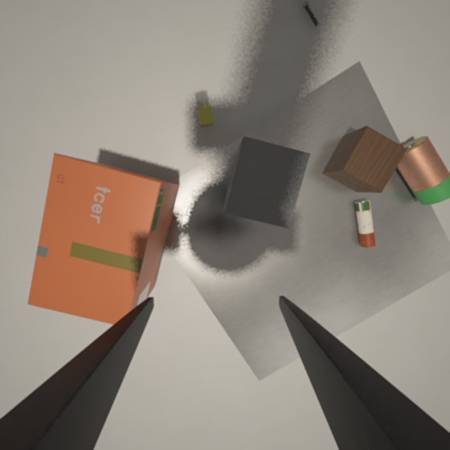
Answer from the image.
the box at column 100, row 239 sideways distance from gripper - 0.09 m left
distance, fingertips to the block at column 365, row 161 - 0.18 m
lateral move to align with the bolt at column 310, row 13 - 0.09 m right
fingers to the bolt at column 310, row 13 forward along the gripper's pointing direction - 0.12 m
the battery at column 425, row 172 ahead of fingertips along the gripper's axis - 0.09 m
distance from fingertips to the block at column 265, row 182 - 0.10 m
